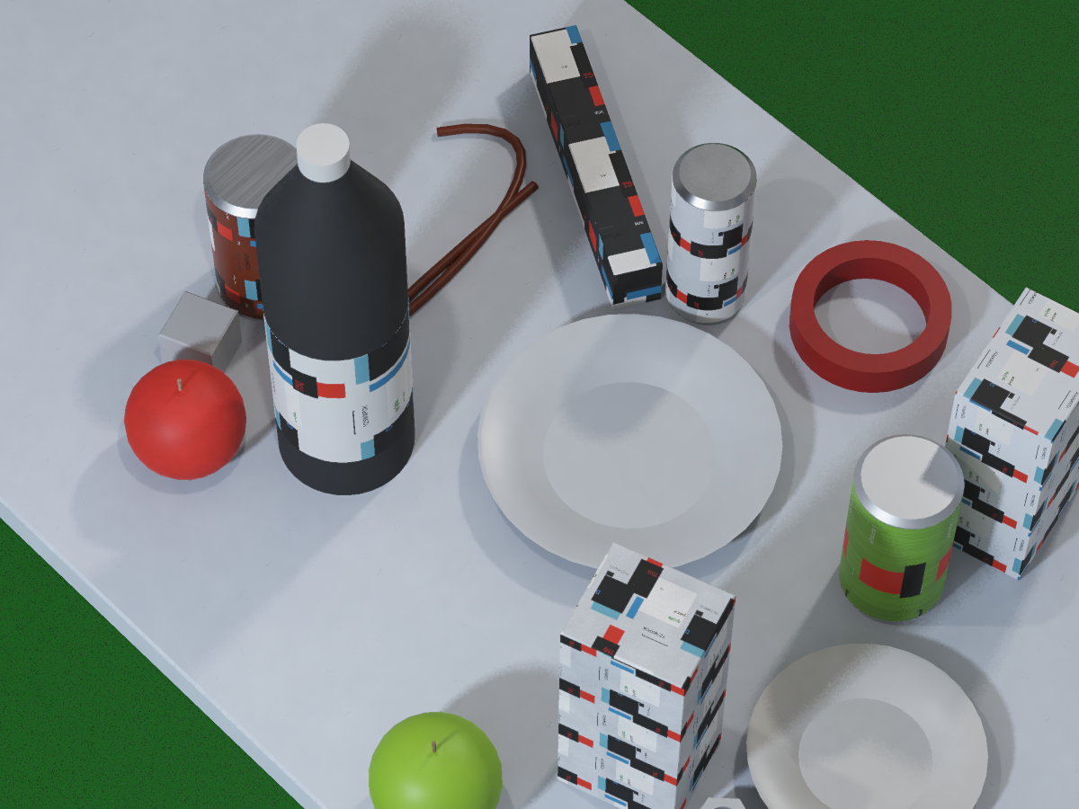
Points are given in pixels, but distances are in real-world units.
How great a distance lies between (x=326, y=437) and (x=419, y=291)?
0.578 feet

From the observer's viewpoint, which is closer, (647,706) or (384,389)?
(647,706)

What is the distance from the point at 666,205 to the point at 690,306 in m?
0.099

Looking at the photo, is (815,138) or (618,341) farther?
(815,138)

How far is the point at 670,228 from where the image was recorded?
2.196m

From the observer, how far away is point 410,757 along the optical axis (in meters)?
2.000

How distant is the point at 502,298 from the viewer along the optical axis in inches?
89.07

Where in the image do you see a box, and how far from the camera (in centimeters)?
[643, 682], 191.7 centimeters

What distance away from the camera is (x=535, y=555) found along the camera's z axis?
215.7cm

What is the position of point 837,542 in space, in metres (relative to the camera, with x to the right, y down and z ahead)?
(0.188, 0.087, 2.163)

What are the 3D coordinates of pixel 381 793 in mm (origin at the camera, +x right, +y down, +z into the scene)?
(-92, 227, 2007)

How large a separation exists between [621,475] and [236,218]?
0.293m

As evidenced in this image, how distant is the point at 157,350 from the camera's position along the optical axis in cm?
223.9

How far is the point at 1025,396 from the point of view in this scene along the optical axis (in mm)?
2026

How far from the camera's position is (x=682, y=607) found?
1.927 meters

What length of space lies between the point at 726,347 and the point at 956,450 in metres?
0.203

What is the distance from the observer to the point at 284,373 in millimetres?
2085

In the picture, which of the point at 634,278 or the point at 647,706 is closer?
the point at 647,706
